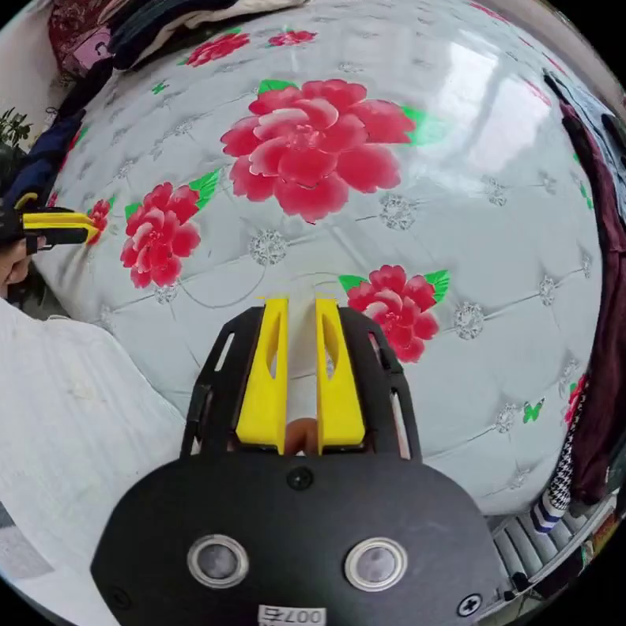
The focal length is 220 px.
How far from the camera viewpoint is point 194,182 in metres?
0.228

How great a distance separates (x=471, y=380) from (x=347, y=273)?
0.553 feet

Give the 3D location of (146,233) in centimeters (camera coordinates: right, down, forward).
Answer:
(-22.6, -10.8, 23.7)

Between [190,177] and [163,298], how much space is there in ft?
0.534

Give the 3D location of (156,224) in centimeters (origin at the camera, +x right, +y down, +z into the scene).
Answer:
(-20.8, -11.9, 23.5)

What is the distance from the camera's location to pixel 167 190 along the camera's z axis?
234 millimetres

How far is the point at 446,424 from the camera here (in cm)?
19.2

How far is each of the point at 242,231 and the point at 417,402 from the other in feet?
0.826

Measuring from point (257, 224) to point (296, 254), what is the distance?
0.055m

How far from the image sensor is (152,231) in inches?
9.27

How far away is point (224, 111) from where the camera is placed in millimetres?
224

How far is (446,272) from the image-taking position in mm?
195

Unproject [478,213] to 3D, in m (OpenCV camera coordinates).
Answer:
(0.181, -0.103, 0.189)

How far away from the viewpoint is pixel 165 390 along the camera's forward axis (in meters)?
0.226

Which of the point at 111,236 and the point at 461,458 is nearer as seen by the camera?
the point at 461,458

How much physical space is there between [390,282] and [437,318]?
57 millimetres

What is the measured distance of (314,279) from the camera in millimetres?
210

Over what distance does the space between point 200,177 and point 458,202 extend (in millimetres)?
306

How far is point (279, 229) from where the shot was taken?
21.6 centimetres
